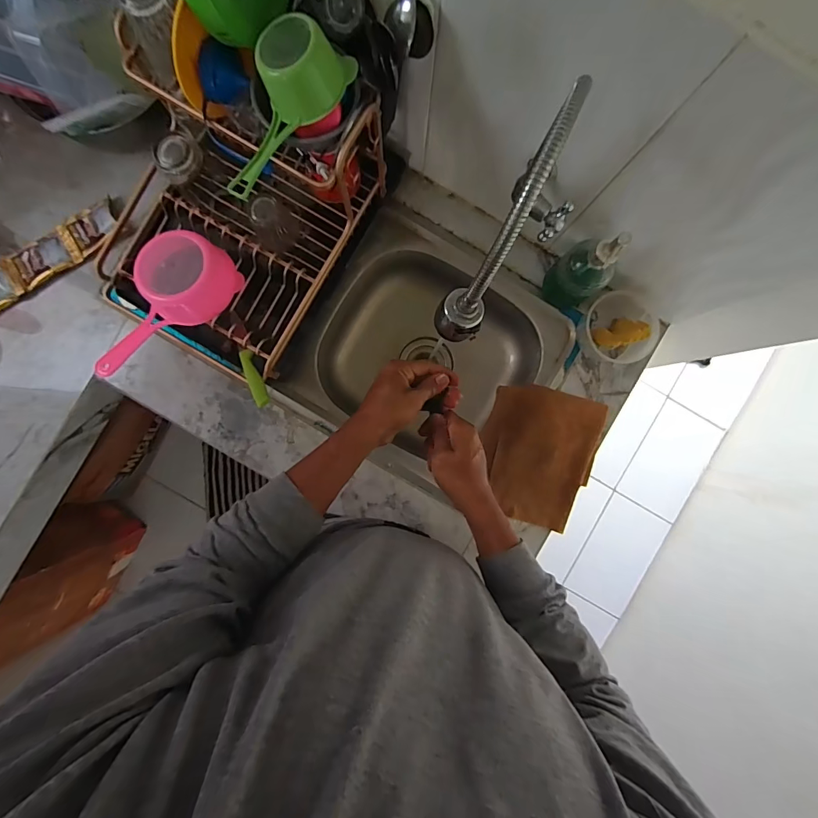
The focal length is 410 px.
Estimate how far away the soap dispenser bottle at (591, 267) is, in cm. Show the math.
Edge pixels: (545, 301), (630, 235)
Physical size ≈ 15.9 cm
Apparent size = √((630 − 545)² + (301 − 235)²) = 108 px
Depth = focal length × physical size ÷ apparent size = 410 × 15.9 ÷ 108 = 60.4 cm
